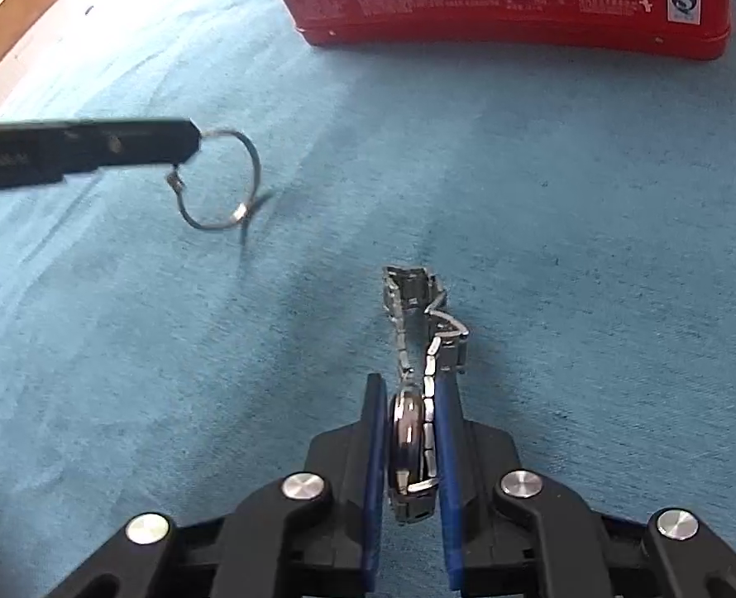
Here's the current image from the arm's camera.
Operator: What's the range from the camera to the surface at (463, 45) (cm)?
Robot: 23.7 cm
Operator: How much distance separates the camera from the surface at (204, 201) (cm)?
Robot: 25.8 cm
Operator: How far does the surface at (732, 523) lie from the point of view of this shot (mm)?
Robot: 108 mm
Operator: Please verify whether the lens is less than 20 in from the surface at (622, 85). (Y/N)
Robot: Y
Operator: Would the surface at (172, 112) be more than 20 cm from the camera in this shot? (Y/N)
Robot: Y
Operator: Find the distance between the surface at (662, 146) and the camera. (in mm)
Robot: 167 mm
